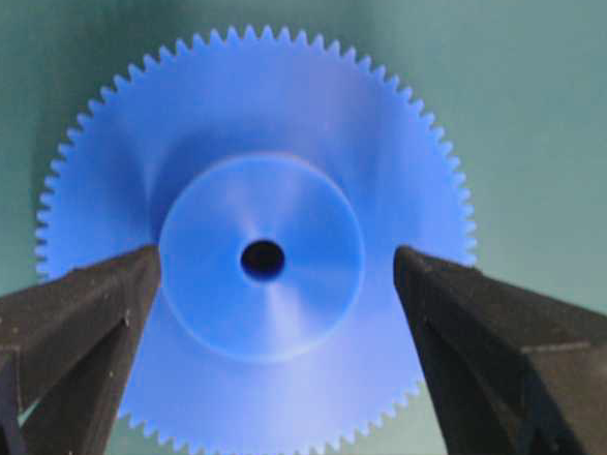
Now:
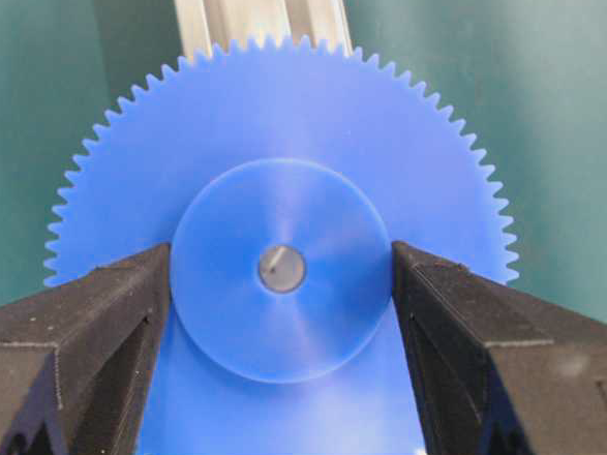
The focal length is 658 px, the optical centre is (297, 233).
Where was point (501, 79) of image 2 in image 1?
out of view
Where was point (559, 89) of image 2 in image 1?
out of view
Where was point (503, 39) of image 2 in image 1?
out of view
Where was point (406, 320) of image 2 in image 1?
on the gripper
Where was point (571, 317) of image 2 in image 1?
on the gripper
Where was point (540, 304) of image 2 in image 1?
on the gripper
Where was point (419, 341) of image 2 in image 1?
on the gripper
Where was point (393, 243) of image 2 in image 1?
moved
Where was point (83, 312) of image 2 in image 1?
on the gripper
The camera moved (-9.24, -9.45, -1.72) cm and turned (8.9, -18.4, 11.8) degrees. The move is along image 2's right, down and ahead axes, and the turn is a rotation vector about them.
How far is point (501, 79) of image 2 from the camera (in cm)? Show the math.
Match in image 1: out of view, so can't triangulate
Depth ≈ 21.9 cm
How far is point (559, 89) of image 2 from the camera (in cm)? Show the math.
Match in image 1: out of view, so can't triangulate
Depth ≈ 21.7 cm
